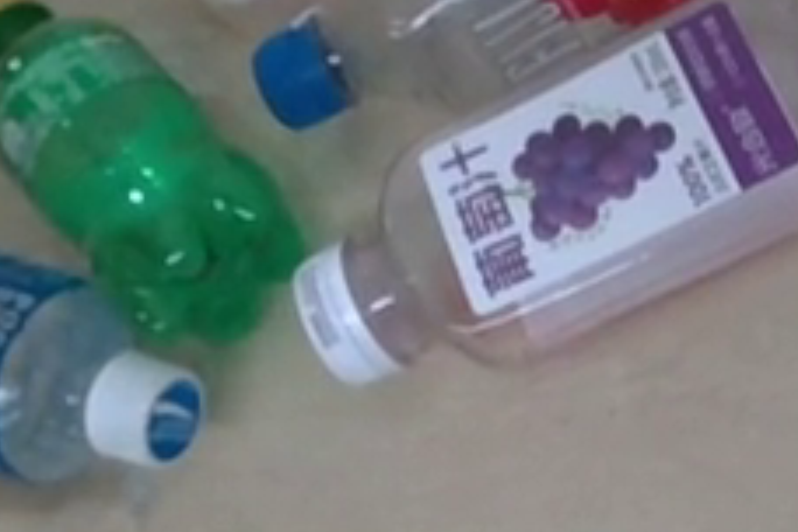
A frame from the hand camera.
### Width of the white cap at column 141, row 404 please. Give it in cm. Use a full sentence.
The real-world width of the white cap at column 141, row 404 is close to 3.2 cm.

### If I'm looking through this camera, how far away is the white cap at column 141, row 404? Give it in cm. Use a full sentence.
Measured from the camera, the white cap at column 141, row 404 is 39.1 cm away.

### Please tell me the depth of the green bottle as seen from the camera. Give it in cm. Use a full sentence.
Along the camera's viewing axis, the green bottle is 39.4 cm out.

